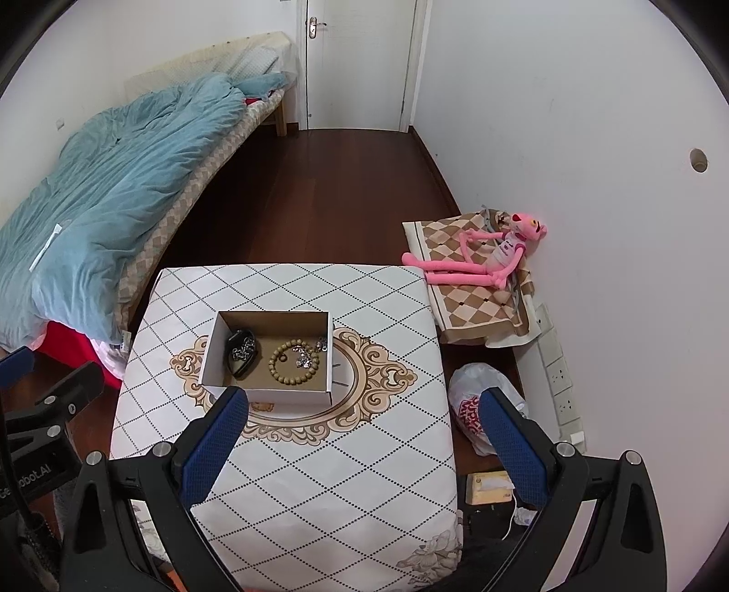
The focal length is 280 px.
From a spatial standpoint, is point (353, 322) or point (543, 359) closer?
point (353, 322)

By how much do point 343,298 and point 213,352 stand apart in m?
0.244

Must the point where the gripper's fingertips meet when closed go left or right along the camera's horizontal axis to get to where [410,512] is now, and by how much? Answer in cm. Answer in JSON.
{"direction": "right", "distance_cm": 6.6}

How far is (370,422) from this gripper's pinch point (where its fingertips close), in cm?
28.8

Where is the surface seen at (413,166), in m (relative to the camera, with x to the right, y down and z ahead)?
(0.344, -0.974, 1.723)

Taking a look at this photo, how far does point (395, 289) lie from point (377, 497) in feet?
1.185

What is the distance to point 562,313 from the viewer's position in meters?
0.627

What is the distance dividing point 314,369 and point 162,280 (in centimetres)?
40.9

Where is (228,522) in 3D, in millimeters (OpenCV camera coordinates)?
(-190, 301, 278)

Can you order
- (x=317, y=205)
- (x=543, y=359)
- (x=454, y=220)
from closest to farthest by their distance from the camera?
(x=543, y=359), (x=454, y=220), (x=317, y=205)

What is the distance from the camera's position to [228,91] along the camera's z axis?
1047 millimetres

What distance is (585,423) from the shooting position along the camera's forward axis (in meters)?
0.492

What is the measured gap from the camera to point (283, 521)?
0.961 ft

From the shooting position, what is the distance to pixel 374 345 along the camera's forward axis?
45.8 centimetres

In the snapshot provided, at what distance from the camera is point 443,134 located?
1.412 meters

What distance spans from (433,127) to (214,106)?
1370mm

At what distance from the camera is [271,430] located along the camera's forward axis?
14.48 inches

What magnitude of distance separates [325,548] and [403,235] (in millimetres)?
1256

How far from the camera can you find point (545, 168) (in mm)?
624

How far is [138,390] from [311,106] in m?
2.373

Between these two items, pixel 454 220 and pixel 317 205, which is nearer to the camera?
pixel 454 220

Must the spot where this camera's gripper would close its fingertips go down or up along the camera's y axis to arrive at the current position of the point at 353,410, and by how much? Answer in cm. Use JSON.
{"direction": "down", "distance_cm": 11.1}

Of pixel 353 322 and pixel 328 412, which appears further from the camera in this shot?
pixel 353 322

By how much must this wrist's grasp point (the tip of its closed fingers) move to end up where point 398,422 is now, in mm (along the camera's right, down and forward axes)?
(52, 129, 259)

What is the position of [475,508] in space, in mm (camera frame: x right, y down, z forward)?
(323, 569, 608)

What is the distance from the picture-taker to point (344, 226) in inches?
51.58

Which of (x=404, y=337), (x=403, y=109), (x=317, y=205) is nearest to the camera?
(x=404, y=337)
